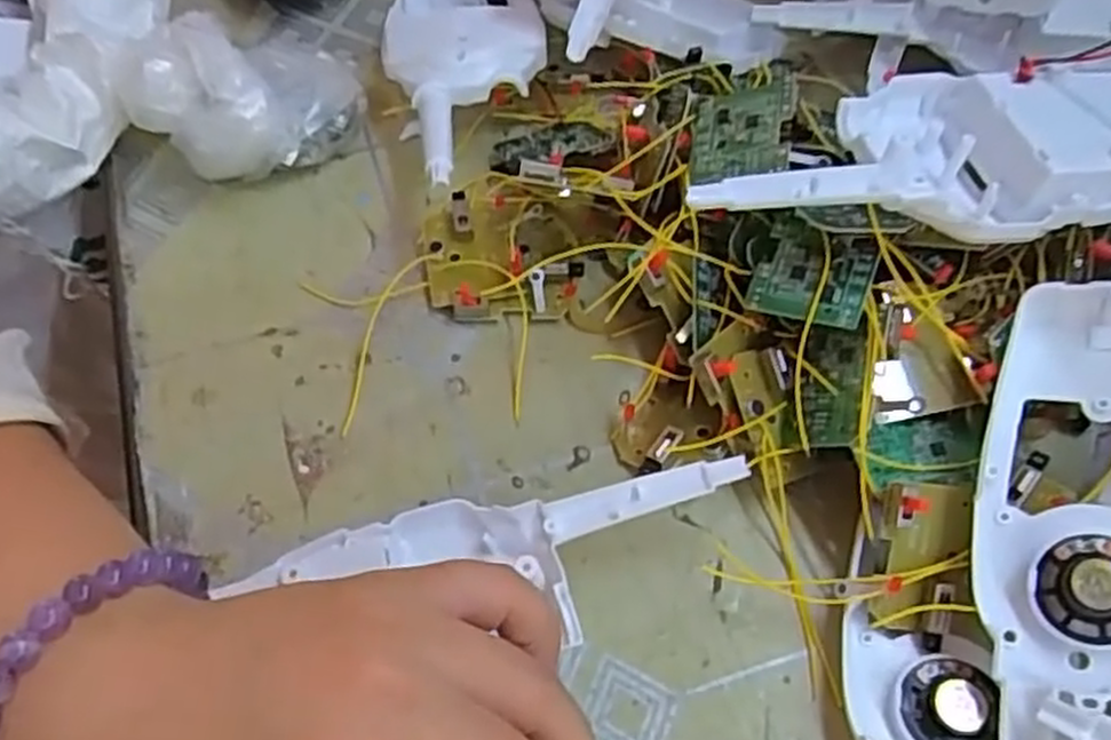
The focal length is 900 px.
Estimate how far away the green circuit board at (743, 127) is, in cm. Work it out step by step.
Edge pixels: (790, 73), (691, 185)
Actual span ≈ 5.0 cm
Apparent span = sqrt((790 - 691)^2 + (185 - 73)^2) = 149 px
Distance from the camera = focal length * actual span / apparent span = 900 * 5.0 / 149 = 30.2 cm
